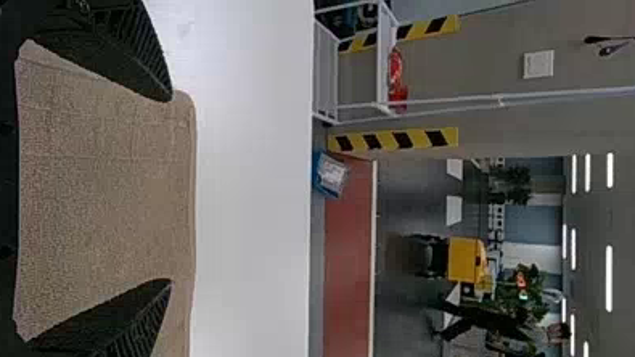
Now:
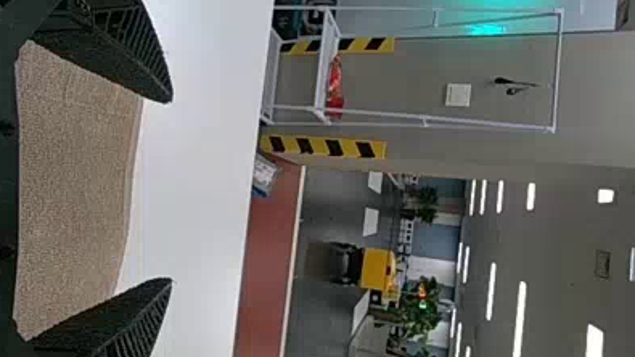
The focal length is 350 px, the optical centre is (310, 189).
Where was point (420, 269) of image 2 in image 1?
[517, 256]
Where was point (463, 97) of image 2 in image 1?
[545, 66]
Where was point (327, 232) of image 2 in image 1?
[406, 225]
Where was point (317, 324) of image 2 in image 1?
[405, 319]
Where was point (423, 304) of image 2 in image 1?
[524, 295]
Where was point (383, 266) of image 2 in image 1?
[471, 256]
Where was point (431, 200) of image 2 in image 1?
[523, 180]
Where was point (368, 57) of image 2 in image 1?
[430, 40]
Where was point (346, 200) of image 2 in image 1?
[424, 190]
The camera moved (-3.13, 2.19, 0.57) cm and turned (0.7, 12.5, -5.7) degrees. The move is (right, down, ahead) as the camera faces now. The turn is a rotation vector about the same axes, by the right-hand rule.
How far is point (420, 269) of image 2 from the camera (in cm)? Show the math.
In image 1: (517, 256)
Lens distortion: small
Without the rotation = (517, 256) rotated by (-0.7, -12.5, 5.7) degrees = (418, 269)
Parallax in x = 418 - 420 = -2 px, too small to triangulate
Estimated depth: about 1399.3 cm
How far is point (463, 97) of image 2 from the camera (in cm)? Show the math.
In image 1: (545, 66)
Lens distortion: small
Without the rotation = (545, 66) rotated by (-0.7, -12.5, 5.7) degrees = (456, 102)
Parallax in x = 456 - 463 = -7 px, too small to triangulate
Estimated depth: about 187.5 cm
